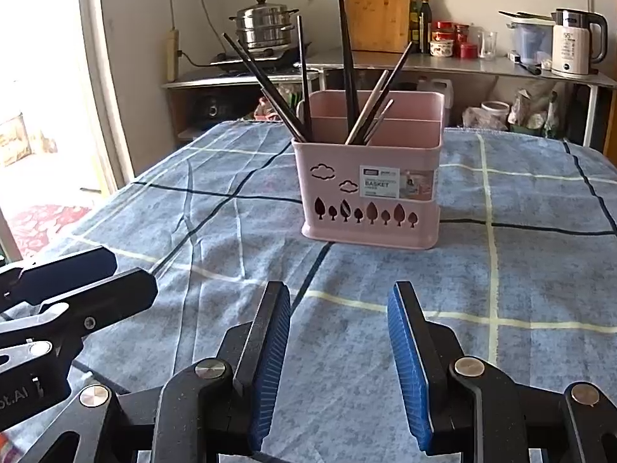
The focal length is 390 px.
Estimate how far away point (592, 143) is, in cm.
123.3
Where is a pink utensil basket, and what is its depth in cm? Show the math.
Location: (368, 195)
Endpoints: (297, 165), (437, 171)
Apparent size = sqrt((437 - 297)**2 + (171 - 165)**2) = 140 px
Actual size ~ 14.1 cm
Distance from the camera = focal length * actual size / apparent size = 390 * 14.1 / 140 = 39.3 cm
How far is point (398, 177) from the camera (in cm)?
37.2
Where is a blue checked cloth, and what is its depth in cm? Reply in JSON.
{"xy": [551, 278], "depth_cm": 32.5}
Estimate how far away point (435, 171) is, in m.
0.363
